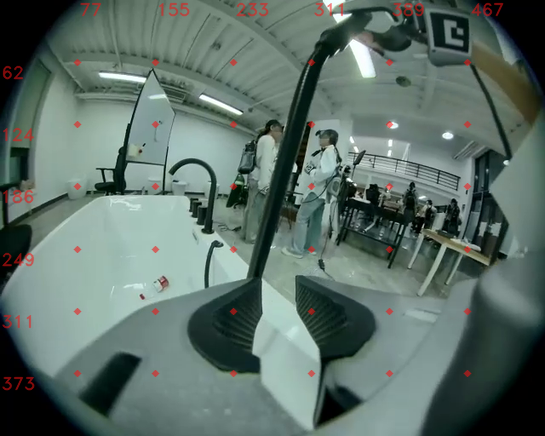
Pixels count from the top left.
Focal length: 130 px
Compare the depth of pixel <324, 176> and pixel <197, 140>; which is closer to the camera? pixel <324, 176>
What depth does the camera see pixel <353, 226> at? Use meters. 2.26
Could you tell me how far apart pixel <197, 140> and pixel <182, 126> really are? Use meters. 0.63
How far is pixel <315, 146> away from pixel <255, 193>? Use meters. 2.39
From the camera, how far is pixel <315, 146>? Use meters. 2.93
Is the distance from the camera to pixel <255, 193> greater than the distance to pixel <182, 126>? No.
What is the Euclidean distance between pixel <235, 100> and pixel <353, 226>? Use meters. 4.07
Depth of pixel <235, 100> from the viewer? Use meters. 2.54
